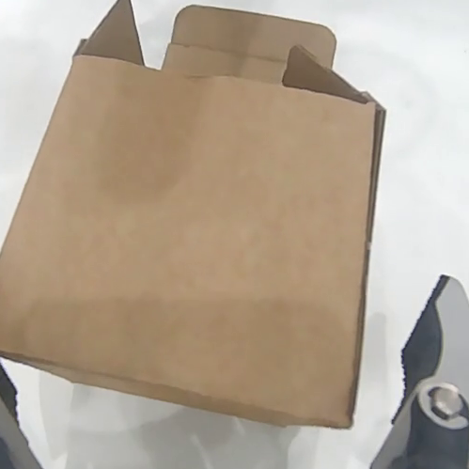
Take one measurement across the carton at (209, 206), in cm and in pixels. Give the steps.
Physical size ≈ 8.1 cm
Edges: (31, 171), (369, 239)
Apparent size = √((369 - 31)² + (239 - 171)²) = 345 px
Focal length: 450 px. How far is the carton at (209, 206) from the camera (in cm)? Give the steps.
Distance = focal length × physical size / apparent size = 450 × 8.1 / 345 = 10.6 cm
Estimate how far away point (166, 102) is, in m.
0.112
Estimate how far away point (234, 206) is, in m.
0.102
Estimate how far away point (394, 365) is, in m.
0.171
